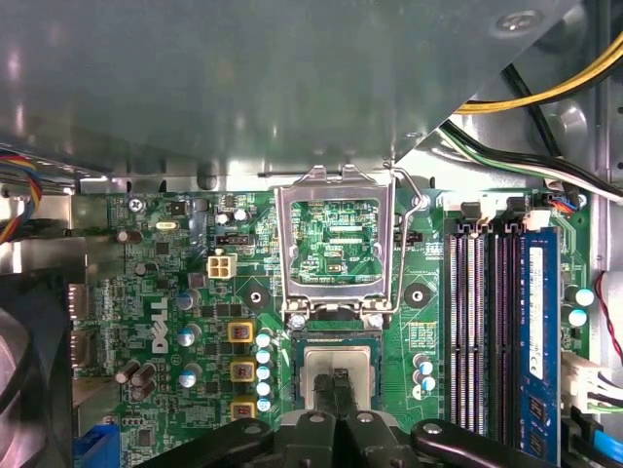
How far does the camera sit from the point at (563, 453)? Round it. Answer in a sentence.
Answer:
Its depth is about 16 cm.
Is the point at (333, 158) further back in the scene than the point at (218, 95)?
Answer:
yes
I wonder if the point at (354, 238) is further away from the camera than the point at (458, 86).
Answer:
yes
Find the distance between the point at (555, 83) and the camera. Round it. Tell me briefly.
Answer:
Around 19 cm.
